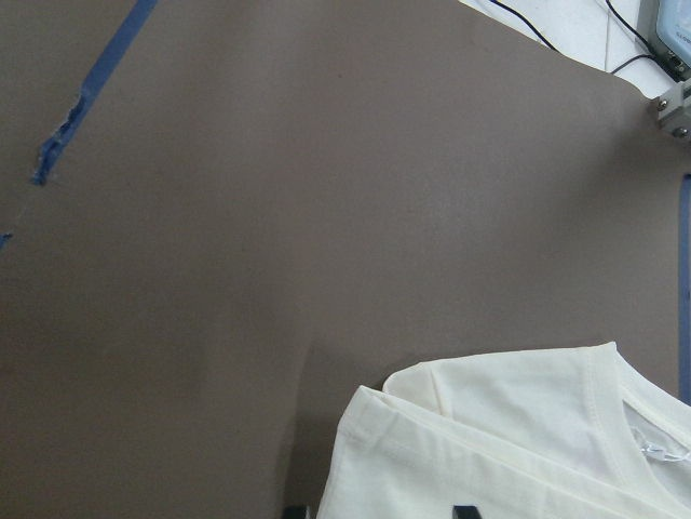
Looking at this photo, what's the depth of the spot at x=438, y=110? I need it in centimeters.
33.6 cm.
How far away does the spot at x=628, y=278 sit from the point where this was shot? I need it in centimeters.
33.9 cm.
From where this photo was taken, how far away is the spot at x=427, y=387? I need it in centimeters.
26.5 cm.
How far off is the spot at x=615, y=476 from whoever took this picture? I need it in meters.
0.284 m.
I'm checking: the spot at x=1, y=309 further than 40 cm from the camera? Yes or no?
No.
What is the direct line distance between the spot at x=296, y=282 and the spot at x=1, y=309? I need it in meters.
0.133 m.
